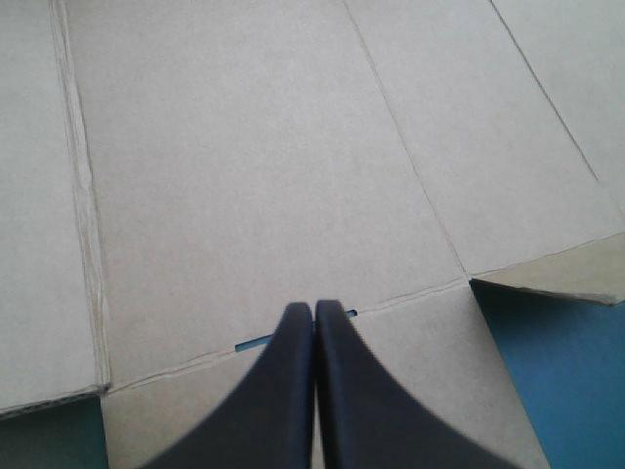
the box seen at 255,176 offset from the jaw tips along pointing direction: 0.143 meters
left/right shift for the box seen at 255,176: Left: 0.028 meters
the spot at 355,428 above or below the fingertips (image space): Below
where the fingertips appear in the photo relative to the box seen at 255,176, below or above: Below
